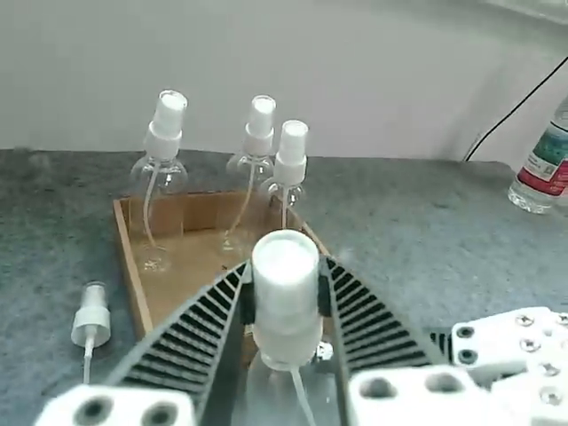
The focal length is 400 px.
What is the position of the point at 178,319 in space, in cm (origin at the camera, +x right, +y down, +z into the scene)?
(-2.7, 2.7, 10.2)

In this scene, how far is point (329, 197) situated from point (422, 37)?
27.0 centimetres

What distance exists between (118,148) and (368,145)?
364 mm

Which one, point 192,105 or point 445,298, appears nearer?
point 445,298

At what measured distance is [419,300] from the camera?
14.06 inches

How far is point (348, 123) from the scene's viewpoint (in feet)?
1.919

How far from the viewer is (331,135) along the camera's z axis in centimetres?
58.6

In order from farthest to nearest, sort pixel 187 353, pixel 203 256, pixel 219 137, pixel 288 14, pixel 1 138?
pixel 219 137, pixel 288 14, pixel 1 138, pixel 203 256, pixel 187 353

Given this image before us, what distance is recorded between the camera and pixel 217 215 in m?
0.382

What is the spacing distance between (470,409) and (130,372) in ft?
0.219

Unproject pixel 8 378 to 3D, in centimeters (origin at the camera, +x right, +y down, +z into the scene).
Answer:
(-15.4, 9.3, 22.4)

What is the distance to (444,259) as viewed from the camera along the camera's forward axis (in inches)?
16.46

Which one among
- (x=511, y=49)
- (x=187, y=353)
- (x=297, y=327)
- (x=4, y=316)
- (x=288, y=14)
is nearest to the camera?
(x=187, y=353)

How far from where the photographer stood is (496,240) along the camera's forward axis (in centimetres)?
47.9

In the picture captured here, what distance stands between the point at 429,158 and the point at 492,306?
38.4cm

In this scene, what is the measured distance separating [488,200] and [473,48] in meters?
0.227

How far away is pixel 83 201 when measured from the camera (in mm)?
365

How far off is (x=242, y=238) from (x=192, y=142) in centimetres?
19.4

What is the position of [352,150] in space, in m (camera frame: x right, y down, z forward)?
(0.107, -0.097, 0.619)

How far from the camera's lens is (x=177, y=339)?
9.6cm

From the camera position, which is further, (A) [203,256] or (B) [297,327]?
(A) [203,256]

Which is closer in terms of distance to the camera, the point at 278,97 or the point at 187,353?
the point at 187,353

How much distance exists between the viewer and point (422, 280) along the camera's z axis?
0.381 meters
